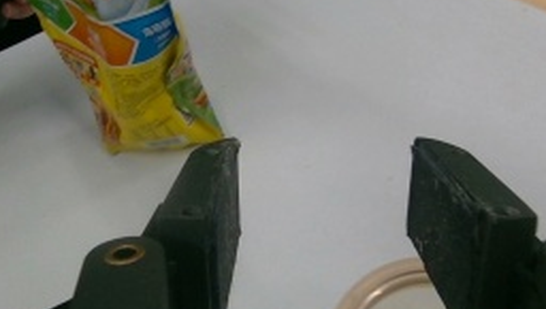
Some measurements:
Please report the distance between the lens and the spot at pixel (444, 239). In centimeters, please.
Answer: 8.6 centimetres
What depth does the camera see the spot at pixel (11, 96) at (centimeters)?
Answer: 44.8 centimetres
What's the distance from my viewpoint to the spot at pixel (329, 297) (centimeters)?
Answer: 26.9 centimetres
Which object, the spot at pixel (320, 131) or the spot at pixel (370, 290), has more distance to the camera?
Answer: The spot at pixel (320, 131)
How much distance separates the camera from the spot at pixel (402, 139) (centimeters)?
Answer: 33.4 centimetres
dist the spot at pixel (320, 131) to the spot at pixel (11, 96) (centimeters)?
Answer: 30.3 centimetres
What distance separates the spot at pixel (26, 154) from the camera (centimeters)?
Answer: 39.6 centimetres
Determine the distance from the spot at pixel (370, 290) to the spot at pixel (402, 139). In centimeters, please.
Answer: 18.2 centimetres
